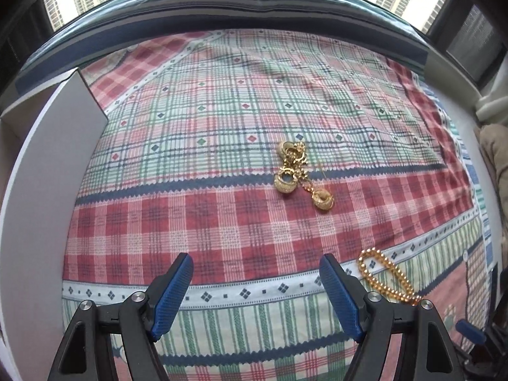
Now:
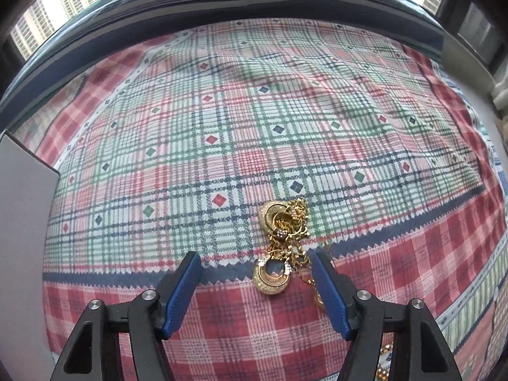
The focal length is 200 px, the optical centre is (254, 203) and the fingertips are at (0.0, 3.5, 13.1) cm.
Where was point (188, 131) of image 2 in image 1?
[229, 99]
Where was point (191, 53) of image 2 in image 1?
[227, 49]
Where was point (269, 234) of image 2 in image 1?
[283, 158]
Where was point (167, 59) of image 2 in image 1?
[207, 50]
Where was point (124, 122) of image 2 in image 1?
[175, 88]
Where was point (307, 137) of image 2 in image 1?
[306, 112]
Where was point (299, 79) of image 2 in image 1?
[302, 77]
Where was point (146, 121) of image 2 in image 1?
[195, 90]
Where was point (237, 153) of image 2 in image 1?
[263, 115]
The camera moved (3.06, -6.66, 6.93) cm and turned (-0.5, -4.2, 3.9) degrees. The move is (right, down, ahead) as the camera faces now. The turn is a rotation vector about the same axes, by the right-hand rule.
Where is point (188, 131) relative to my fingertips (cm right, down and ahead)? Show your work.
In image 1: (229, 99)
Lens distortion: noticeable, but triangulation still works here
Without the rotation = (229, 99) rotated by (0.5, 4.2, -3.9) degrees = (237, 99)
Parallax in x = 237 - 188 = 49 px
Pixels from centre = 237 - 254 = -17 px
Depth = (focal length · move right - pixels from centre · move ahead) / parallax = (200 · 3.06 - (-17) · 6.93) / 49 = (612 - (-117.81)) / 49 = 729.81 / 49 = 14.9 cm
Right of the camera ≈ -5.4 cm
Down from the camera ≈ -5.8 cm
Offset = (right, down, depth) - fingertips = (-5.4, -5.8, 14.9) - (0.0, 3.5, 13.1) = (-5.4, -9.3, 1.8) cm
If I closed now, would that point be between the fingertips? no
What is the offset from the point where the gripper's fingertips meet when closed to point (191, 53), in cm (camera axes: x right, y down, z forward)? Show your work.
In image 1: (227, 49)
Lens distortion: too large to triangulate
Depth ≈ 17.5 cm
Right of the camera ≈ -7.3 cm
Down from the camera ≈ -17.3 cm
Offset = (right, down, depth) - fingertips = (-7.3, -17.3, 17.5) - (0.0, 3.5, 13.1) = (-7.3, -20.8, 4.4) cm
If I closed now, would that point be between the fingertips? no
